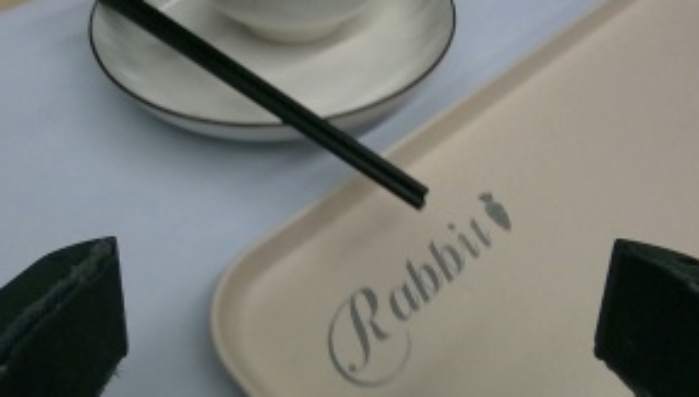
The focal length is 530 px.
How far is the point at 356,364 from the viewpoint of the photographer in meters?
0.186

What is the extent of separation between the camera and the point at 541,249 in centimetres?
22.0

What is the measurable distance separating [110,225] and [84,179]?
0.031 meters

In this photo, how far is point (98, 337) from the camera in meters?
0.078

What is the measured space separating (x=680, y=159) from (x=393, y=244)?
145 mm

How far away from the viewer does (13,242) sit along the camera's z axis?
21.0 cm

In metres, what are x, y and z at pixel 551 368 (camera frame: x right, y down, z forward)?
(0.071, 0.060, 0.188)

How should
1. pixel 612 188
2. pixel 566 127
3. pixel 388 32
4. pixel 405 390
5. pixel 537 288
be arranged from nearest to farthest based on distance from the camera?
pixel 405 390 → pixel 537 288 → pixel 612 188 → pixel 566 127 → pixel 388 32

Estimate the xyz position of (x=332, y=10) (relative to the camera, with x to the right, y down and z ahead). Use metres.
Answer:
(-0.008, -0.087, 0.249)

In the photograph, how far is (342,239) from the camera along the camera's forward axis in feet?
0.717

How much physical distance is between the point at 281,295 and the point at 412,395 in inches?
2.38

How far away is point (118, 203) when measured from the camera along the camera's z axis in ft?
0.738

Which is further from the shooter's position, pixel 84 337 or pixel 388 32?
pixel 388 32

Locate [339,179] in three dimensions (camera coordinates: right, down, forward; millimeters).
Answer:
(-5, -9, 240)

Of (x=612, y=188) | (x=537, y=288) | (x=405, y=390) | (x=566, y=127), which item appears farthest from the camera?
(x=566, y=127)

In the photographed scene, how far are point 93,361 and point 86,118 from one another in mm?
212

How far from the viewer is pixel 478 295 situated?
20.5 centimetres

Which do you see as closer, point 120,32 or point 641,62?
point 120,32

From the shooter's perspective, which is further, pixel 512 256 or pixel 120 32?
pixel 120 32

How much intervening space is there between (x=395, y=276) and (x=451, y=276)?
0.022 m

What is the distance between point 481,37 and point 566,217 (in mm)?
132

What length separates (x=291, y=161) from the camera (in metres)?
0.245

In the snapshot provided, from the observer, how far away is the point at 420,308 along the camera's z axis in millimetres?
201
